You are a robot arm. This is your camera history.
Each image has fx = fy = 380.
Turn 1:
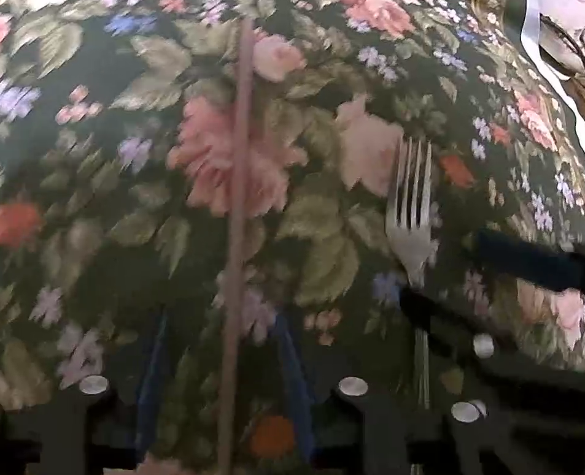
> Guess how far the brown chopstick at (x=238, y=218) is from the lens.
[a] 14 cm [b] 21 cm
a
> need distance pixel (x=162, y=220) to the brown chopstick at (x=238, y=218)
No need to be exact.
3 cm
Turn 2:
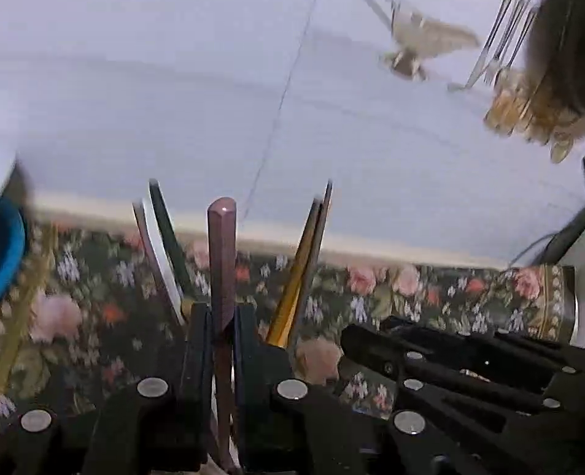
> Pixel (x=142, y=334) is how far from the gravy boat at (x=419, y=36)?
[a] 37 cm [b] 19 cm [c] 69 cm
a
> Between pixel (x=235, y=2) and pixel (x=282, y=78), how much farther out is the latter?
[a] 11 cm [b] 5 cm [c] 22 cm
b
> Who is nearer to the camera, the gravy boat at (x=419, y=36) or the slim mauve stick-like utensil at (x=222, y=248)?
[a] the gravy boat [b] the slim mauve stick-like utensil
b
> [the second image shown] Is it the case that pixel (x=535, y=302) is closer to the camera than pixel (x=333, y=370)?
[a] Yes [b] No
b
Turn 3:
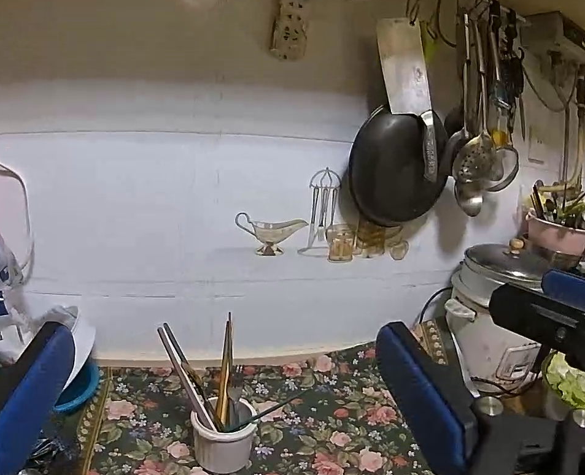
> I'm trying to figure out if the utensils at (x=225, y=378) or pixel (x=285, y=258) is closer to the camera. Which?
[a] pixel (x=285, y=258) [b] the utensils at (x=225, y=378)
b
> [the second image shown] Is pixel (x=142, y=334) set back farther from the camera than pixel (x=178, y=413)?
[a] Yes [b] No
a
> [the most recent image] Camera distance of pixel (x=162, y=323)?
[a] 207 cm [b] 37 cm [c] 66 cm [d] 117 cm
c
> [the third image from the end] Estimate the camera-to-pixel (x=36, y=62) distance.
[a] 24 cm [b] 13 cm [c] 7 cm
b
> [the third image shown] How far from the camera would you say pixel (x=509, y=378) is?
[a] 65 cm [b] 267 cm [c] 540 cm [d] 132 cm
a
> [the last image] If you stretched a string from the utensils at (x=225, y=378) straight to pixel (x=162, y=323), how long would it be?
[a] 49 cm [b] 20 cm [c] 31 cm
b
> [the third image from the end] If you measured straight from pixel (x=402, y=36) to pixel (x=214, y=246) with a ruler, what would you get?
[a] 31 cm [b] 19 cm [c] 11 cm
b
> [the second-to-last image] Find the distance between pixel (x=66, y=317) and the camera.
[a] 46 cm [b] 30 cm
b
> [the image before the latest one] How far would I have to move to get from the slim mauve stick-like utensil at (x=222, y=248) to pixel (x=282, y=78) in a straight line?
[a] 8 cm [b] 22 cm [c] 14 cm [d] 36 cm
b
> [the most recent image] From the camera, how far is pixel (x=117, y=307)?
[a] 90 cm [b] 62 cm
b
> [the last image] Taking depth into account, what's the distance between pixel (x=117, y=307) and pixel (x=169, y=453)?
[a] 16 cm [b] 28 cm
b
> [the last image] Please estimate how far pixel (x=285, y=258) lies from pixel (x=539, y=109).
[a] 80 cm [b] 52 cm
a
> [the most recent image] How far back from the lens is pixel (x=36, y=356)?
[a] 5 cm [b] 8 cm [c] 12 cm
b
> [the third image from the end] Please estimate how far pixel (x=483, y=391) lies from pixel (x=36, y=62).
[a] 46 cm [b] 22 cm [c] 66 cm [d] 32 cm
b
